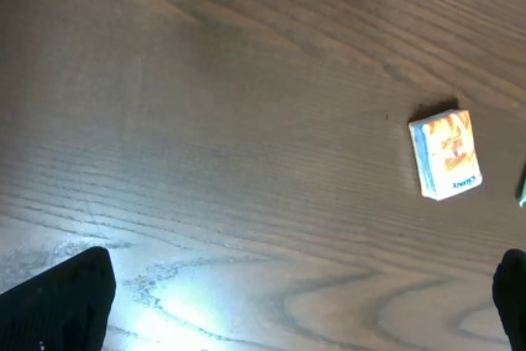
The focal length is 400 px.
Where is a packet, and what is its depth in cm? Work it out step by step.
Position in the image: (442, 136)
Edge pixels: (437, 115), (454, 194)
Span in pixels = √((454 − 437)² + (194 − 115)²) = 81 px
Physical span ≈ 7.4 cm
Distance from the camera = focal length × physical span / span in pixels = 400 × 7.4 / 81 = 36.5 cm
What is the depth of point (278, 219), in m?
0.349
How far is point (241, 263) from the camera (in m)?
0.341
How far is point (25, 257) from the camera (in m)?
0.292
